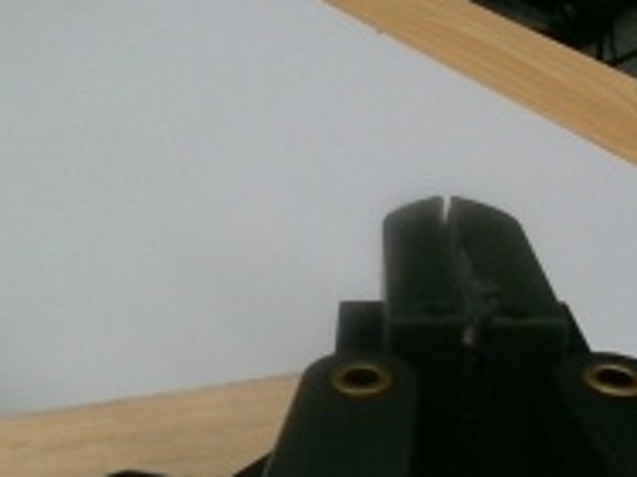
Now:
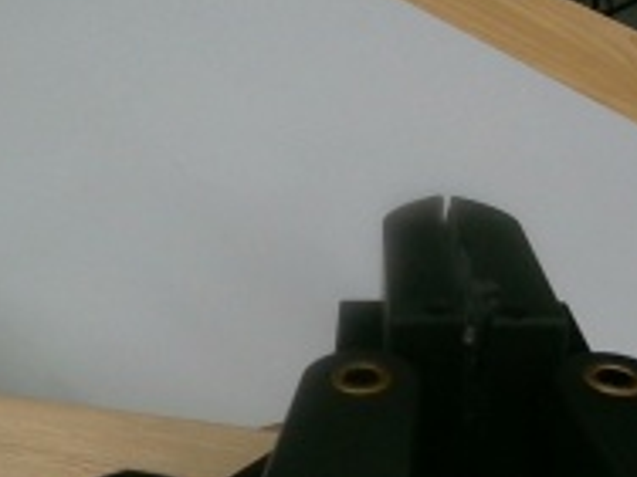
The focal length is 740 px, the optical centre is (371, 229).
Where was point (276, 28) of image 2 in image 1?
[297, 79]
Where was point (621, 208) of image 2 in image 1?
[632, 252]
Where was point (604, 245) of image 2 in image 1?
[617, 288]
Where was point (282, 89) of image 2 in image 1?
[304, 137]
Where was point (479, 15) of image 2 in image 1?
[491, 66]
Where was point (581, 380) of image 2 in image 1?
on the gripper
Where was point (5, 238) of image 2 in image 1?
[39, 277]
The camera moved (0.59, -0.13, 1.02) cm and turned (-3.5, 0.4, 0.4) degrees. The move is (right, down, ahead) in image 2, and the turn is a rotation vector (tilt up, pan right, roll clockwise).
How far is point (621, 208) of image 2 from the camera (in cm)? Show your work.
In image 1: (632, 252)
Lens distortion: small
Corrected for the turn = (632, 252) rotated by (3.5, -0.4, -0.4) degrees = (626, 205)
Parallax in x = 626 - 621 = 5 px, too small to triangulate
Depth ~ 28.5 cm
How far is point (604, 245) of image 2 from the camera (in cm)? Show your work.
In image 1: (617, 288)
Lens distortion: small
Corrected for the turn = (617, 288) rotated by (3.5, -0.4, -0.4) degrees = (611, 241)
Parallax in x = 611 - 604 = 7 px, too small to triangulate
Depth ~ 27.1 cm
